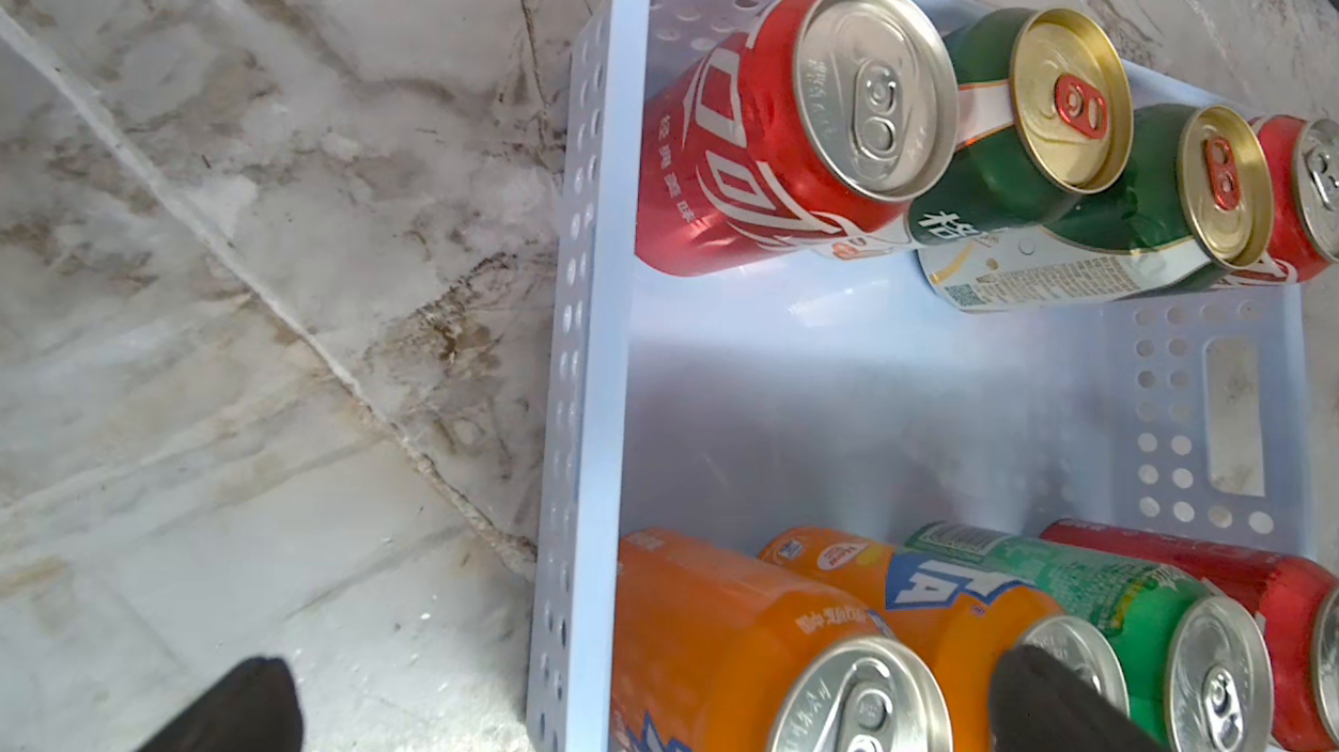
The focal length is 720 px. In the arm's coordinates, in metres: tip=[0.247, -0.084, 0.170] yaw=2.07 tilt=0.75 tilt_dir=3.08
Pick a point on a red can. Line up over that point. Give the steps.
Red can: at (799, 136)
Going straight down, the gripper lands at: (429, 517)
Error right in the picture ≈ 0.065 m
Error up in the picture ≈ 0.093 m
Picture right, in the arm's axes = (cos(yaw), sin(yaw)) = (cos(2.07), sin(2.07)) = (-0.479, 0.878)
Picture up, in the arm's axes = (-sin(yaw), cos(yaw)) = (-0.878, -0.479)
Move = error right * picture right + error up * picture up = 0.065 * (-0.479, 0.878) + 0.093 * (-0.878, -0.479) = (-0.113, 0.013) m
New position = tip + move = (0.247, -0.084) + (-0.113, 0.013) = (0.134, -0.071) m
Length of the move = sqrt((-0.113)^2 + 0.013^2) = 0.114 m
Lined up to begin with (within 0.02 m)? 0.114 >= 0.02, so no
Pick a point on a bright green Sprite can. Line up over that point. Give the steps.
Bright green Sprite can: at (1184, 635)
Going straight down, the gripper lands at: (429, 517)
Error right in the picture ≈ 0.201 m
Error up in the picture ≈ -0.031 m
Picture right, in the arm's axes = (cos(yaw), sin(yaw)) = (cos(2.07), sin(2.07)) = (-0.479, 0.878)
Picture up, in the arm's axes = (-sin(yaw), cos(yaw)) = (-0.878, -0.479)
Move = error right * picture right + error up * picture up = 0.201 * (-0.479, 0.878) + (-0.031) * (-0.878, -0.479) = (-0.069, 0.191) m
New position = tip + move = (0.247, -0.084) + (-0.069, 0.191) = (0.178, 0.107) m
Length of the move = sqrt((-0.069)^2 + 0.191^2) = 0.203 m
Lined up to begin with (within 0.02 m)? 0.203 >= 0.02, so no
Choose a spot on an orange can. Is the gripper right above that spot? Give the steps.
Orange can: at (778, 710)
Going straight down, the gripper lands at: (429, 517)
Error right in the picture ≈ 0.056 m
Error up in the picture ≈ -0.027 m
Picture right, in the arm's axes = (cos(yaw), sin(yaw)) = (cos(2.07), sin(2.07)) = (-0.479, 0.878)
Picture up, in the arm's axes = (-sin(yaw), cos(yaw)) = (-0.878, -0.479)
Move = error right * picture right + error up * picture up = 0.056 * (-0.479, 0.878) + (-0.027) * (-0.878, -0.479) = (-0.003, 0.062) m
New position = tip + move = (0.247, -0.084) + (-0.003, 0.062) = (0.244, -0.022) m
Length of the move = sqrt((-0.003)^2 + 0.062^2) = 0.062 m
Lined up (within 0.02 m)? 0.062 >= 0.02, so no
